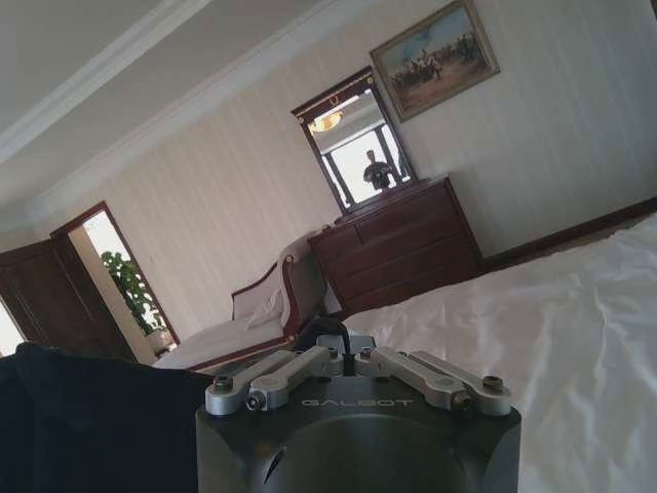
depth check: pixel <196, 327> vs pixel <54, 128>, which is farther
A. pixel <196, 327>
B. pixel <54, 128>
A
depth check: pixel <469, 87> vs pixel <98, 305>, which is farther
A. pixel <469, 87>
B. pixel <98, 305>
B
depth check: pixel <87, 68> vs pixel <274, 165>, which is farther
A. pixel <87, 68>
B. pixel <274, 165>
B
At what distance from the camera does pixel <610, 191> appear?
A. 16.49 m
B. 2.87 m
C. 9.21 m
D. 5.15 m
B
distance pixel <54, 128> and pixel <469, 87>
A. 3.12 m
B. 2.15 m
A
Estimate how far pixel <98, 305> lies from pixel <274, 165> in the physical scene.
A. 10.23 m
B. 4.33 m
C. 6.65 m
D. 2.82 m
D
